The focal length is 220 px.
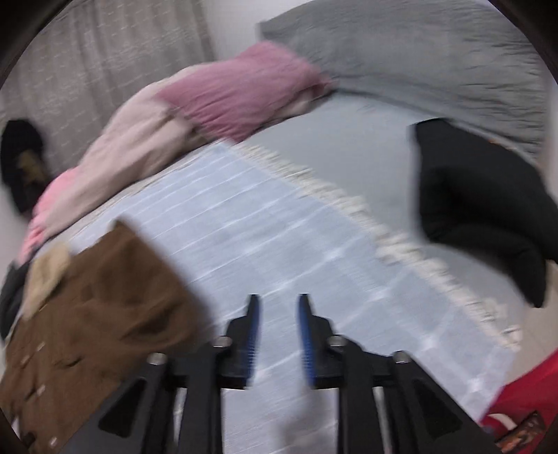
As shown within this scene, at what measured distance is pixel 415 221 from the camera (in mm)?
267

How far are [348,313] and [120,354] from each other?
8.85 inches

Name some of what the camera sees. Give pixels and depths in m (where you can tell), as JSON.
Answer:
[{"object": "grey quilt", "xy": [418, 52]}, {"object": "pink pillow", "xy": [240, 97], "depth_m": 0.581}, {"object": "pale blue blanket", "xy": [264, 223], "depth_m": 0.311}]

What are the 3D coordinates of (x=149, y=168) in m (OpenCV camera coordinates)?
(-0.438, -0.258, 0.598)

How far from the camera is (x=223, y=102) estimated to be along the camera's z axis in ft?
1.864

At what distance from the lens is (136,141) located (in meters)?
0.579

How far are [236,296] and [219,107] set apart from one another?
616 mm

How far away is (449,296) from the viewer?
0.181 meters

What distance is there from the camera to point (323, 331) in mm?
87

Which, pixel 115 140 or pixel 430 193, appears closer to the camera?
pixel 430 193

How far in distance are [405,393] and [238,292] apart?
20.7cm

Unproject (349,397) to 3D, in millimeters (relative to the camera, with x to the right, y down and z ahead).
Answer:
(20, 43, 48)

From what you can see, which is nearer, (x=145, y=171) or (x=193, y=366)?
(x=193, y=366)

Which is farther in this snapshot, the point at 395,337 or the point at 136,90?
the point at 136,90

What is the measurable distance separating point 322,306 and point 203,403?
17.7 centimetres

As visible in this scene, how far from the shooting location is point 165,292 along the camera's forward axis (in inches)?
7.10

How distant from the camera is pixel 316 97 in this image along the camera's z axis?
0.790 m

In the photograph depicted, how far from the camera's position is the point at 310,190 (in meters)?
0.353
